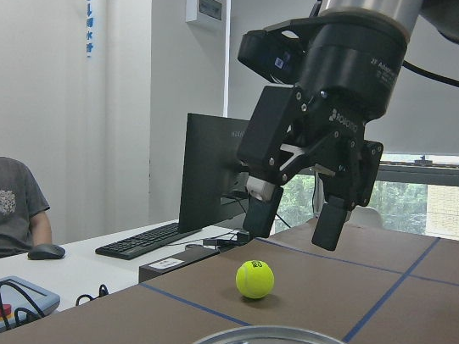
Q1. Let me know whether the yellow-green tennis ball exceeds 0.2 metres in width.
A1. Nope.

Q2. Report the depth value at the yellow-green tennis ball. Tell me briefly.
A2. 0.686 metres.

